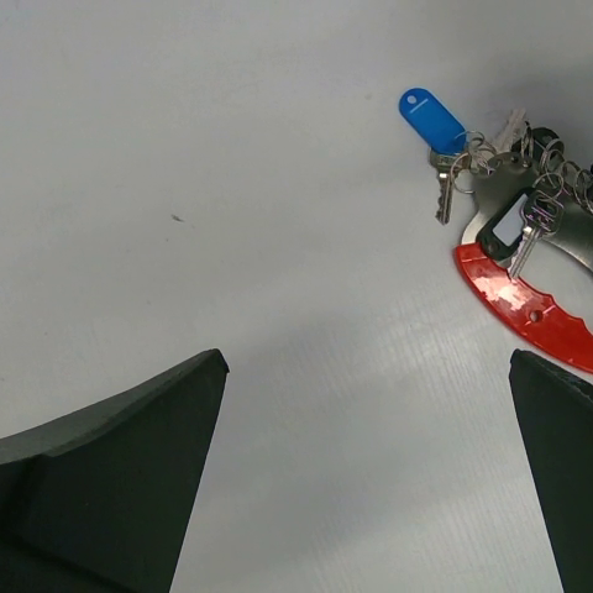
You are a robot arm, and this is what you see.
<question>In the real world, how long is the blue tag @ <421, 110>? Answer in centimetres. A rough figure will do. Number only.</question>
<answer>5</answer>
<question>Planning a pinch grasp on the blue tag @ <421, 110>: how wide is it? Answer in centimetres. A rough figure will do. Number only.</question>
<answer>2</answer>
